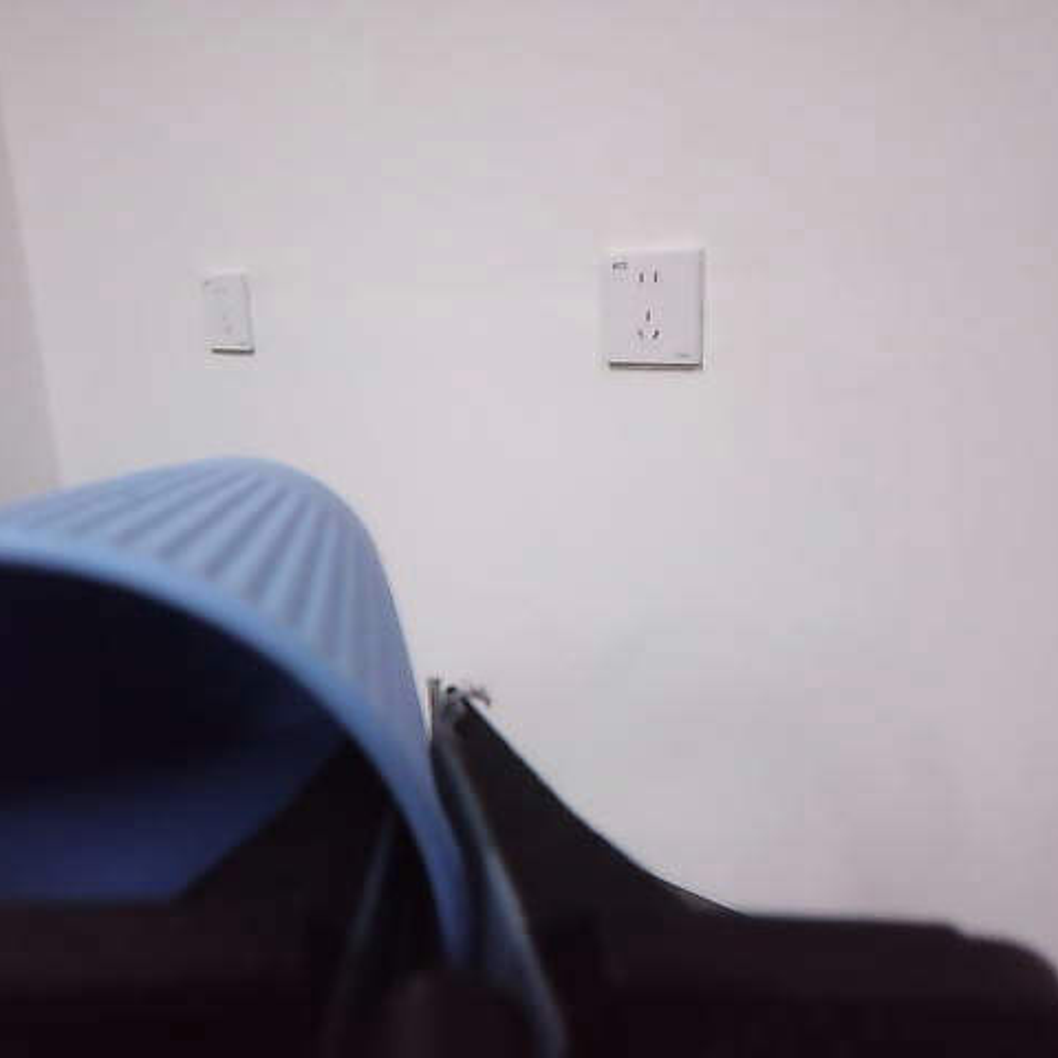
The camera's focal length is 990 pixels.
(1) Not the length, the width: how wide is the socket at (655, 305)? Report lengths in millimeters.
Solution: Roughly 79 millimeters
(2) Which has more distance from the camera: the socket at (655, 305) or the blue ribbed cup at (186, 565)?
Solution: The socket
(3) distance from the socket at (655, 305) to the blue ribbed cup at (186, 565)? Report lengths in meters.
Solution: Roughly 0.699 meters
